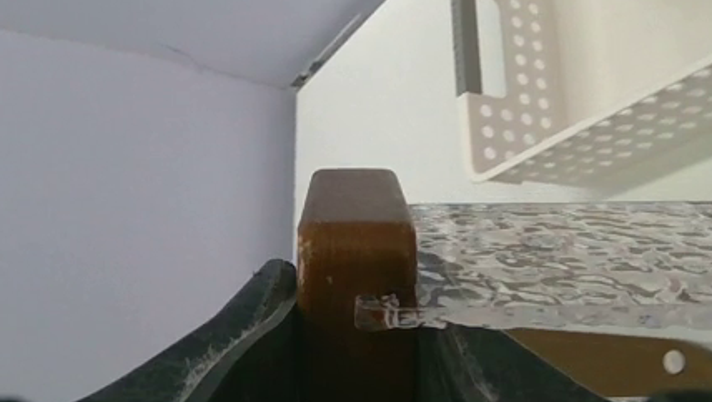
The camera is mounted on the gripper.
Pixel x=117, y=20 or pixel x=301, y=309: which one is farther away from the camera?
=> pixel x=117, y=20
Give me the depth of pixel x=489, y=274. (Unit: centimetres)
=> 13.0
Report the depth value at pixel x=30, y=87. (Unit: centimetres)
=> 87.0
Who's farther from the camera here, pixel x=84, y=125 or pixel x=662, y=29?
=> pixel x=84, y=125
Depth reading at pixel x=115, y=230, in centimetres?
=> 87.0
